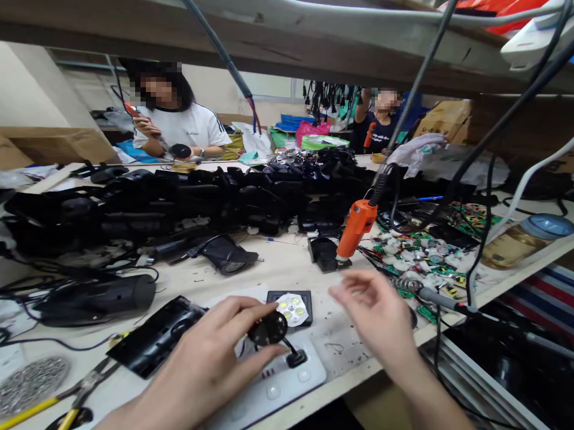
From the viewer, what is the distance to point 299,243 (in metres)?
0.514

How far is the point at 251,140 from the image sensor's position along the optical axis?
2708 mm

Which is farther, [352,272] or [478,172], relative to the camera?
[478,172]

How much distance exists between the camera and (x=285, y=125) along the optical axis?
2628 mm

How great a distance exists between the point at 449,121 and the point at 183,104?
1577 millimetres

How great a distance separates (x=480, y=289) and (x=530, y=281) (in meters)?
0.980

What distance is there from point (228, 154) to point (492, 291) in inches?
77.47

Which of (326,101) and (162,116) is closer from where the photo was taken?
(326,101)

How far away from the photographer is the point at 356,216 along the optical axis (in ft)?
0.913

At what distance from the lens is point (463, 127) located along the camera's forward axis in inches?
41.60

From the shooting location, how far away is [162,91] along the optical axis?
0.987 metres

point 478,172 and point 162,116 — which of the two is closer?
point 478,172

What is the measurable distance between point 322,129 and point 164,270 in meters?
2.398

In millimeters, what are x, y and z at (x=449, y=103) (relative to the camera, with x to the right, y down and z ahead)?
(1037, -944, 1085)

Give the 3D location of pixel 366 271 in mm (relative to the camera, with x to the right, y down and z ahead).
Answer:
(106, 99, 240)

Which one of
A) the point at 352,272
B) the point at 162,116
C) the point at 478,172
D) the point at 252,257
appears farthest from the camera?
the point at 162,116

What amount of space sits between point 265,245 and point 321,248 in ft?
0.494

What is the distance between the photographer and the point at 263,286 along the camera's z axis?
0.402 metres

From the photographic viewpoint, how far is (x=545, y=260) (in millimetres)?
466

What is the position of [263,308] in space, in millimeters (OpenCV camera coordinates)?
(-25, 141, 222)

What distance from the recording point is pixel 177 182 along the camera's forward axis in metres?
0.690

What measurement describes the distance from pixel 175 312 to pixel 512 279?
745 millimetres

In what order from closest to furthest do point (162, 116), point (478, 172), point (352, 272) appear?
point (352, 272), point (478, 172), point (162, 116)
